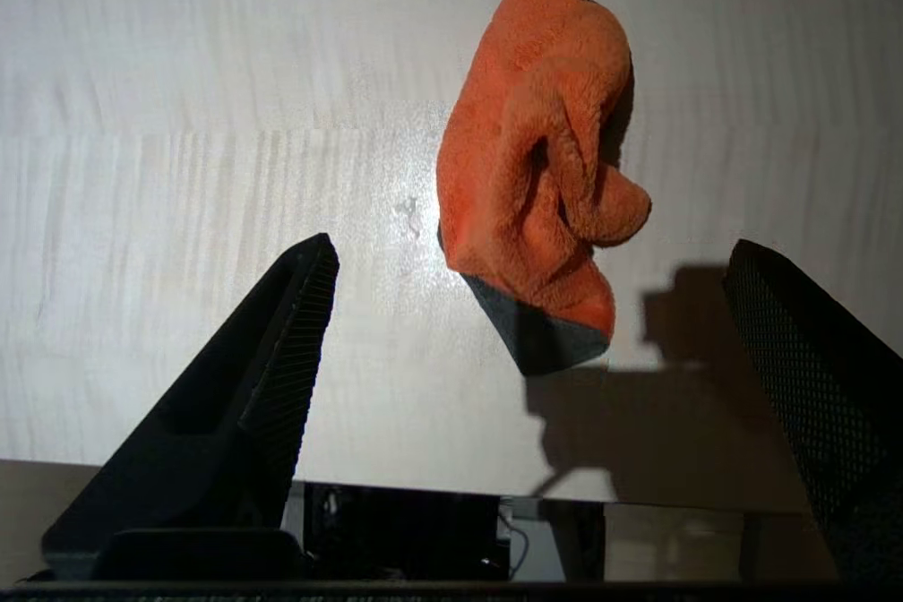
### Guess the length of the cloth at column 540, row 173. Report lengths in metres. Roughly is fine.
Probably 0.17 meters.

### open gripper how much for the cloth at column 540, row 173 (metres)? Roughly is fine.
About 0.11 meters.

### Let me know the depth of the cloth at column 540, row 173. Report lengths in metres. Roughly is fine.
Roughly 0.25 meters.

